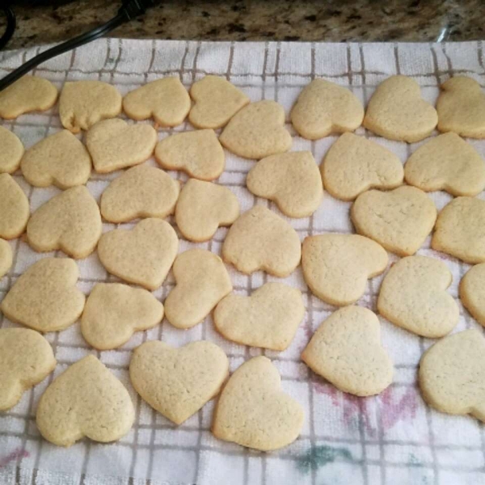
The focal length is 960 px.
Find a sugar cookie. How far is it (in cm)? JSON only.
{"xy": [178, 376], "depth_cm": 64.6}
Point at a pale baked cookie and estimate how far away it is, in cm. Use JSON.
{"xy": [85, 405], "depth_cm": 63.8}
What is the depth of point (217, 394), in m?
0.647
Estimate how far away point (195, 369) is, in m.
0.648
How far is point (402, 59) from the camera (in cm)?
79.7
